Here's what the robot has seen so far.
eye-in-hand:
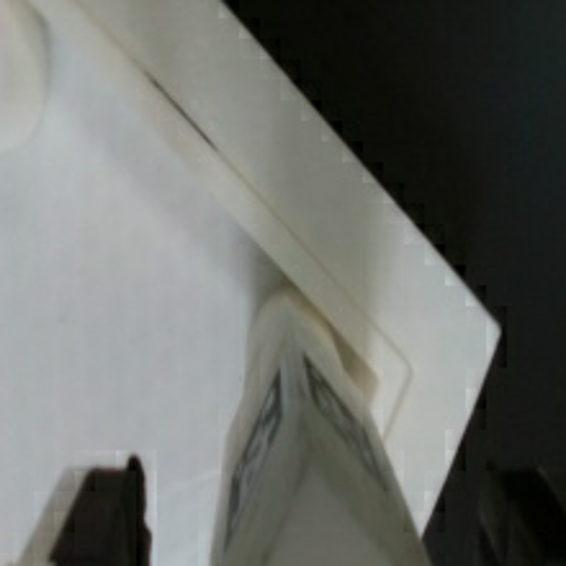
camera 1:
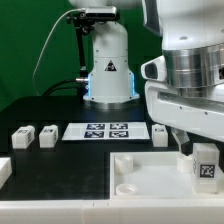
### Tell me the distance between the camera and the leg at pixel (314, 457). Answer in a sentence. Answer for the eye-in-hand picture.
The depth is 6.6 centimetres.

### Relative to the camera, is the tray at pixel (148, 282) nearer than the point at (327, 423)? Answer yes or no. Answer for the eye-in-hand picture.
No.

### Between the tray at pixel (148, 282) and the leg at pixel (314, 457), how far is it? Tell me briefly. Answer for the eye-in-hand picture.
9.7 centimetres or so.

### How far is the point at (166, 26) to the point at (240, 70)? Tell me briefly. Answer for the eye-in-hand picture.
Just about 2.1 centimetres.

